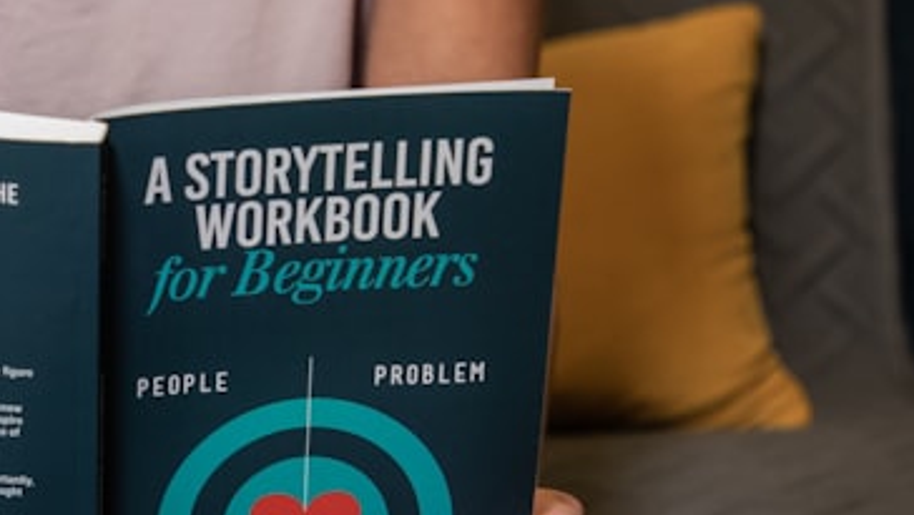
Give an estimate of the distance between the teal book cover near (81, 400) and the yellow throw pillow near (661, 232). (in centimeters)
Roughly 103.2 cm in a straight line.

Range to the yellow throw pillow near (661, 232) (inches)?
That's 82.7 in.

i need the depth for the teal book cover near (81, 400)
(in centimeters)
That's 112.4 cm.

